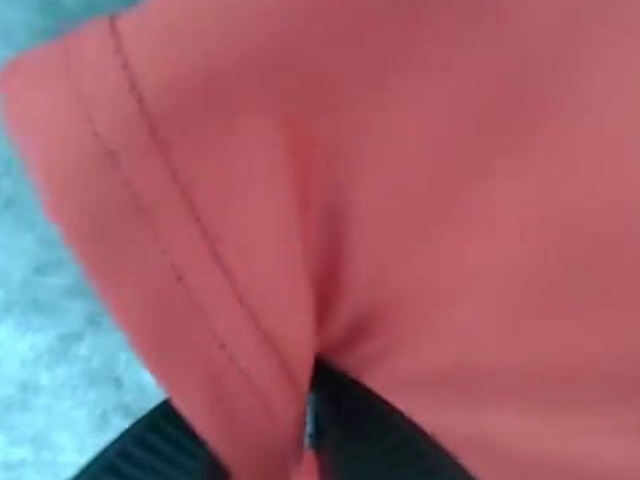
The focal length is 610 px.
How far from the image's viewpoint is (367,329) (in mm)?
128

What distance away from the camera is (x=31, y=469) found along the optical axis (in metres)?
0.117

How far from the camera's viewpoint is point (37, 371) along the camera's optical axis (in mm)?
108

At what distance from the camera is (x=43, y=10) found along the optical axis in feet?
0.281

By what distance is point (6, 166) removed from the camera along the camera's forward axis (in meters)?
0.092

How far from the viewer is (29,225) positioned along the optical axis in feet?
0.317

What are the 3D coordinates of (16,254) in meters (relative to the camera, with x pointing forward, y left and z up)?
(0.099, 0.050, -0.002)

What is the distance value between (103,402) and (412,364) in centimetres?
6.4

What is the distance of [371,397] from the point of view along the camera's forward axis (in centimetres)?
11.3

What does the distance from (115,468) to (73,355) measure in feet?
0.081

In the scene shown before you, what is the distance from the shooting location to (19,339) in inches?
4.13

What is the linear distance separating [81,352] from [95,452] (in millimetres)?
23

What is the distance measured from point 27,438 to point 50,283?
3.5 cm

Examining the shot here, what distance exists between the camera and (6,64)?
0.088 metres

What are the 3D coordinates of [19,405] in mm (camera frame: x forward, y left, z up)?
(110, 56, -31)

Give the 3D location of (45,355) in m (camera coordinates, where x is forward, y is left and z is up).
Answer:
(0.107, 0.049, -0.021)
